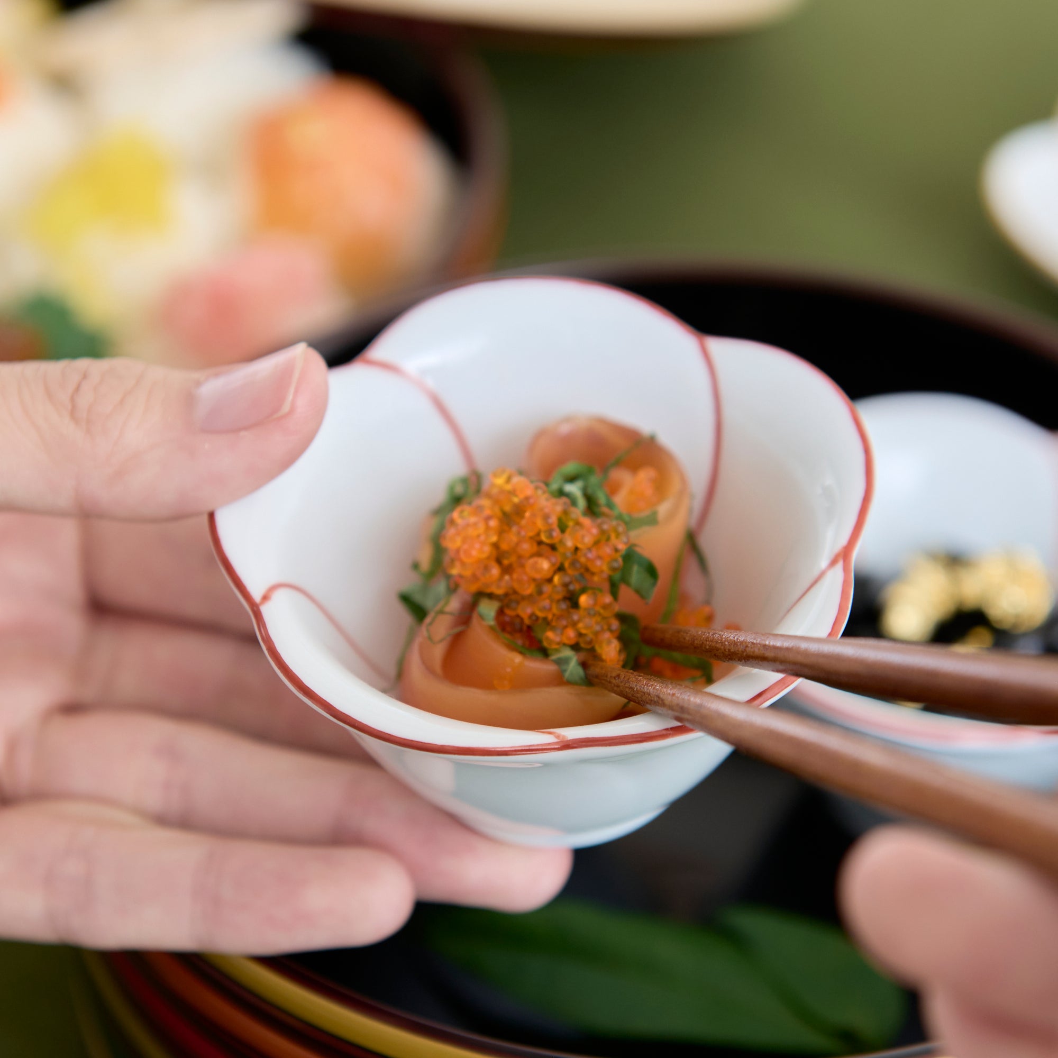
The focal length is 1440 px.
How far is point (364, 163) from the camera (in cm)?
32.4
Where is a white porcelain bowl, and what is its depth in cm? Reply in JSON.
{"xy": [488, 421], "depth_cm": 19.6}
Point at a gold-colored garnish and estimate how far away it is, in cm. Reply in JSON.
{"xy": [919, 599], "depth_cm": 23.0}
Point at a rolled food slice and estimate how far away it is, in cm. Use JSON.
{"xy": [626, 490], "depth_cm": 18.2}
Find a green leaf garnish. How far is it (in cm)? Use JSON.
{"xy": [595, 492], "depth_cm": 17.5}
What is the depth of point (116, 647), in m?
0.224
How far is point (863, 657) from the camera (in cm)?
13.9
